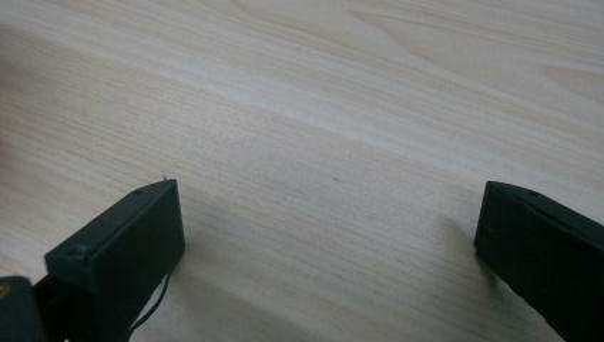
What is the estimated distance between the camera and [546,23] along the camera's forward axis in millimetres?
147

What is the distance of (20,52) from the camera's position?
13.9 cm

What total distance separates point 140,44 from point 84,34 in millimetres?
29

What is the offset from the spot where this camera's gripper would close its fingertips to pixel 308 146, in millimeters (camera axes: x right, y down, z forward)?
(-6, -16, 3)

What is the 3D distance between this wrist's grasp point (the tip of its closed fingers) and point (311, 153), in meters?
0.014

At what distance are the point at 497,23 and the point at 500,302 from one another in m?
0.128

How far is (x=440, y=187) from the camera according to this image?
0.354 feet

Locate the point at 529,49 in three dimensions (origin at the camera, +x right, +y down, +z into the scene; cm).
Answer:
(10.3, -5.5, 13.9)

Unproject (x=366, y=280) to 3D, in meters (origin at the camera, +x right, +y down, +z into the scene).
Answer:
(0.020, 0.033, 0.094)

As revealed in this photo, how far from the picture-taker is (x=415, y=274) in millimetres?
95

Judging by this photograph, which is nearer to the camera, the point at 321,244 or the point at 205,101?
the point at 321,244

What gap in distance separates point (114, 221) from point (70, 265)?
1.2 centimetres

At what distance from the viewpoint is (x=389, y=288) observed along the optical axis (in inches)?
3.65

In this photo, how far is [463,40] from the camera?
14.2cm

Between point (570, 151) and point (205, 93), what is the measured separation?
0.142m

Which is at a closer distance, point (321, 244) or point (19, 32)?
point (321, 244)

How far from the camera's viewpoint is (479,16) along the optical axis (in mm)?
150

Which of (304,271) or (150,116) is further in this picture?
(150,116)

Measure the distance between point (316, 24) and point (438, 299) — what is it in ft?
0.411

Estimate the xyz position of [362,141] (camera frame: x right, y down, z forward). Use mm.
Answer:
(23, -11, 116)

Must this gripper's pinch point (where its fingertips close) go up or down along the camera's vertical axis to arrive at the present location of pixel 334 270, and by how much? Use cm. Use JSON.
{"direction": "down", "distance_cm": 2.4}

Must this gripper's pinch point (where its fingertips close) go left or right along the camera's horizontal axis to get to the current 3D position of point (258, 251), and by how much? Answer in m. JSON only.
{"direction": "left", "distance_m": 0.022}

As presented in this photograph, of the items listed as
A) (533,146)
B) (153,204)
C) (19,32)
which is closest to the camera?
(153,204)

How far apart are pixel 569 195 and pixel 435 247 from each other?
0.053 meters

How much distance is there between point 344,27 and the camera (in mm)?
146

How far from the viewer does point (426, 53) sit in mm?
138

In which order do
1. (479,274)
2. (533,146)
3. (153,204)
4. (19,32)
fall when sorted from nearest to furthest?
(153,204), (479,274), (533,146), (19,32)
